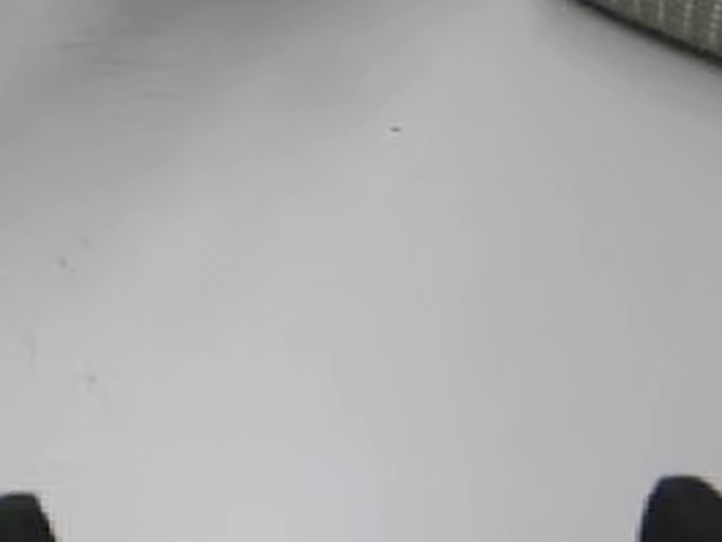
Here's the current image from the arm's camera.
For the log: distance between the point at (x=203, y=474) and the point at (x=187, y=20)?
A. 30.0 centimeters
B. 13.6 centimeters
C. 20.2 centimeters
C
i need the depth for the point at (x=359, y=217)
A. 22.7 centimeters
B. 32.0 centimeters
C. 45.1 centimeters
C
Report the depth value at the point at (x=296, y=403).
A. 40.2 centimeters
B. 21.1 centimeters
A
Estimate depth: the point at (x=187, y=20).
A. 34.8 centimeters
B. 51.5 centimeters
B
What distance separates the point at (x=359, y=217) from the point at (x=428, y=327)?
A. 21.3 centimeters
B. 43.7 centimeters
C. 5.1 centimeters
D. 10.4 centimeters
C
